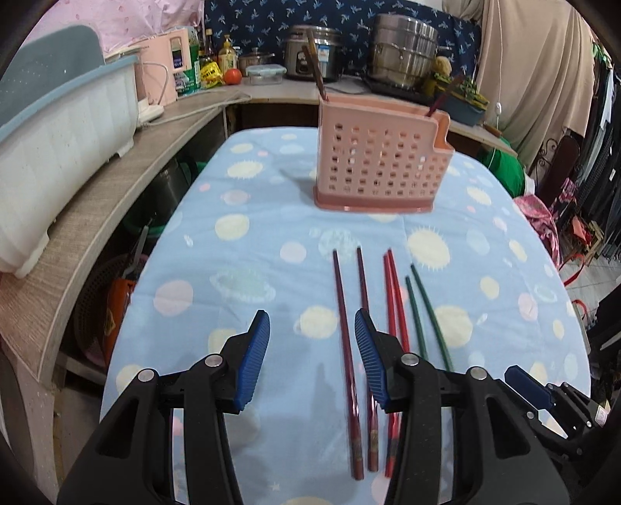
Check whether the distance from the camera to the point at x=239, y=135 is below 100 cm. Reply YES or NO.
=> YES
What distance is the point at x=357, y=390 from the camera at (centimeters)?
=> 17.9 cm
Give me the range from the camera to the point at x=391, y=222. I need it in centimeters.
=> 31.3 cm
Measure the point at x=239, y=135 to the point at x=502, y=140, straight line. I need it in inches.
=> 42.1 in
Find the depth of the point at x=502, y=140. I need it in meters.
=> 0.720 m
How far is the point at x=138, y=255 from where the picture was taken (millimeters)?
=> 460 mm
